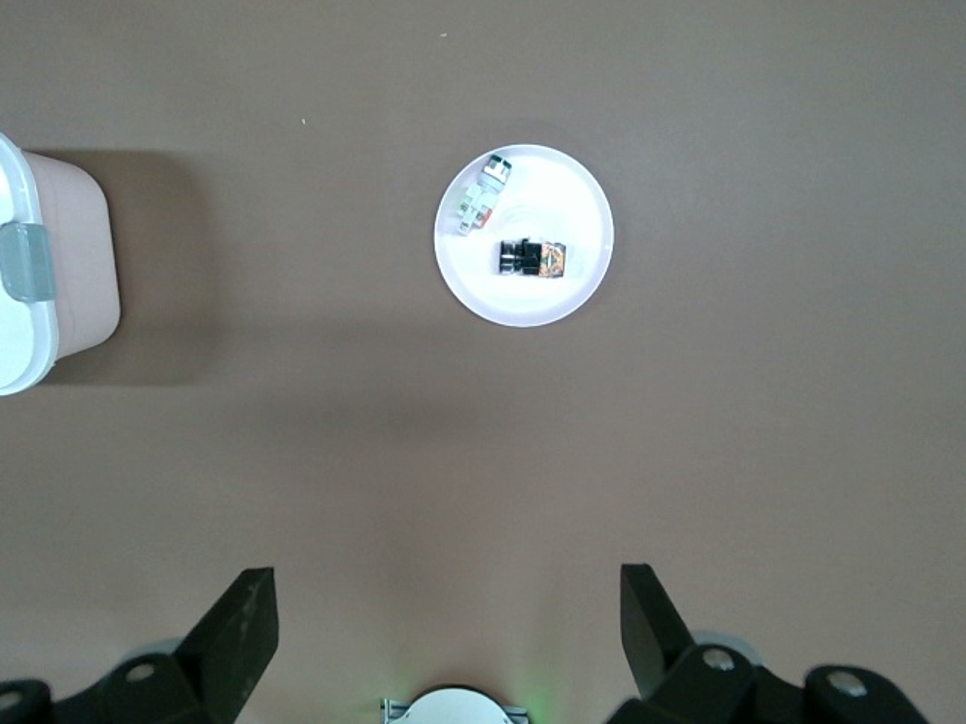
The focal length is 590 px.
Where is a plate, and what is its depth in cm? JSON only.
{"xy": [551, 199], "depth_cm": 60.1}
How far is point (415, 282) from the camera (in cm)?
63.1
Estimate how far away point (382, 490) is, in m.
0.684
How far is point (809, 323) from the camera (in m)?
0.619
